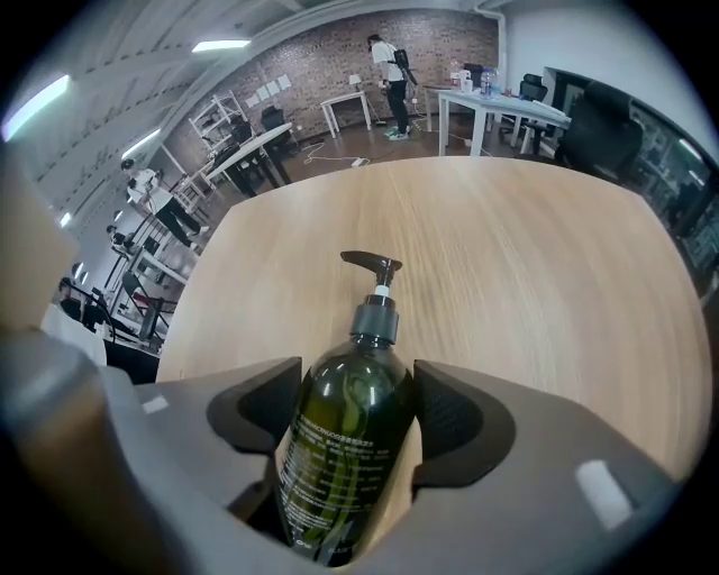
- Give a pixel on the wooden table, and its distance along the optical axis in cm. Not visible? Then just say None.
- [504, 257], 11.4 cm
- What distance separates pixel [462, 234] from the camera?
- 13.6 cm.
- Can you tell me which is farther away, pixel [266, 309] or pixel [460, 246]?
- Pixel [266, 309].
